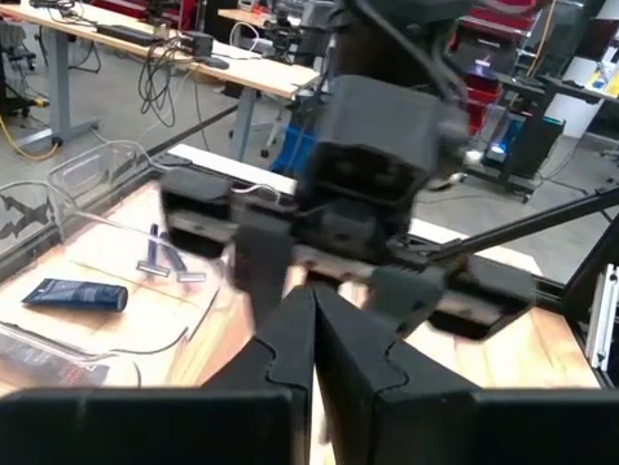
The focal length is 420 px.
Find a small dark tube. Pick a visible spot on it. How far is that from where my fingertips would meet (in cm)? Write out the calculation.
Where the fingertips would meet: pixel (314, 308), depth ≈ 11.0 cm
Small dark tube: pixel (66, 294), depth ≈ 44.5 cm
Ahead = object depth - fingertip depth = 44.5 - 11.0 = 33.5 cm
Right of the fingertips ≈ -23.2 cm
Down from the fingertips ≈ 4.4 cm
Distance = sqrt(ahead^2 + right^2 + down^2) = sqrt(33.5^2 + (-23.2)^2 + 4.4^2) = 41.0 cm
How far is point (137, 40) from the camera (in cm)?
199.7
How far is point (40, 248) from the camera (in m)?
0.509
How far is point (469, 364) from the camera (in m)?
0.516
